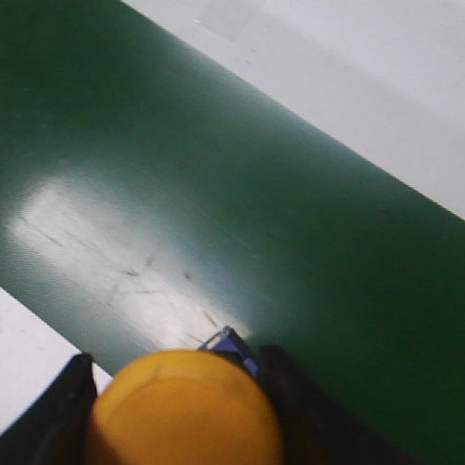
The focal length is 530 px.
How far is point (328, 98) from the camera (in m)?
0.325
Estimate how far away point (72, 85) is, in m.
0.268
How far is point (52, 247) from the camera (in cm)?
25.3
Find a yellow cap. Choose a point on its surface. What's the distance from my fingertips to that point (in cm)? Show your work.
Where the fingertips would meet: pixel (186, 393), depth ≈ 11.7 cm
Yellow cap: pixel (184, 438), depth ≈ 9.0 cm
Forward = object depth − fingertip depth = 9.0 − 11.7 = -2.7 cm
Right of the fingertips ≈ -0.1 cm
Down from the fingertips ≈ 0.0 cm
Straight-line distance = √(forward² + right² + down²) = √((-2.7)² + (-0.1)² + 0.0²) = 2.7 cm
